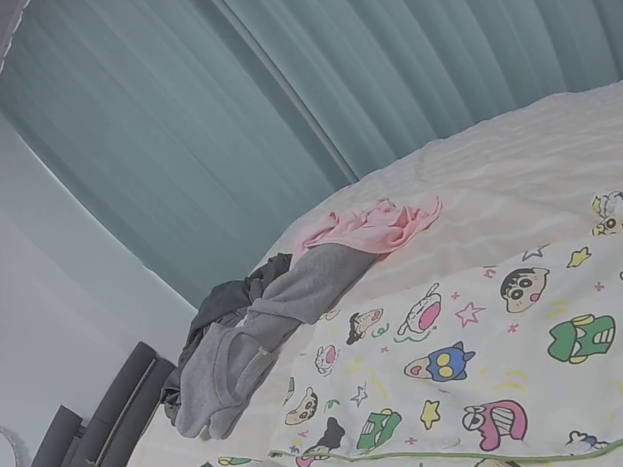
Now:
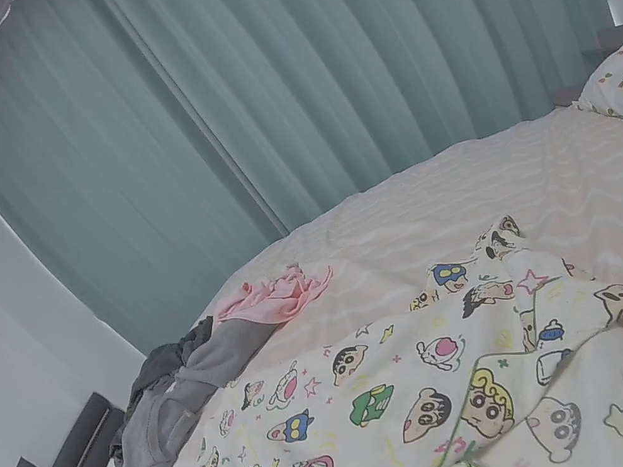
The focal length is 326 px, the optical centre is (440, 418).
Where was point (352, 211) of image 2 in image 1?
[440, 154]
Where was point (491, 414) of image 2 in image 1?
out of view
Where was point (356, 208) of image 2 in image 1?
[445, 151]
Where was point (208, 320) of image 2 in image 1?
[281, 256]
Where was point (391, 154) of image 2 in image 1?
[474, 104]
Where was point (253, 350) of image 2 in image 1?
[349, 281]
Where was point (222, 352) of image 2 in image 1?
[312, 280]
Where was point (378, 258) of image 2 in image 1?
[507, 189]
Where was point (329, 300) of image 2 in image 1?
[450, 228]
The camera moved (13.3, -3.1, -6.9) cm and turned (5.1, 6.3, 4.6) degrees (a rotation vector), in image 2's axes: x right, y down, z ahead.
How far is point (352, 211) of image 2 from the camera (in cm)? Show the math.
Same point in image 1: (440, 154)
Lens distortion: too large to triangulate
Depth by eye ≈ 91.0 cm
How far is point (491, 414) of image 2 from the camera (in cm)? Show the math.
Same point in image 1: out of view, so can't triangulate
Depth by eye ≈ 22.5 cm
